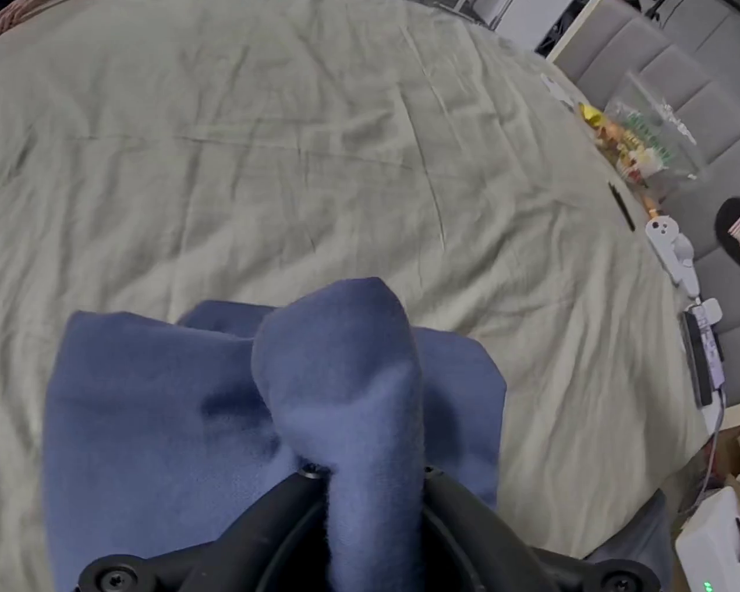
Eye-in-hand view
* **lens-to-point column 409, row 127 distance:** 33.1 cm
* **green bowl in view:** no
* **pixel of the olive sheet:** column 235, row 131
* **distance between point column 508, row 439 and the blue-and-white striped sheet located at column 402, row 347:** not visible
* **more distant: point column 352, row 20 or point column 612, row 242:** point column 352, row 20
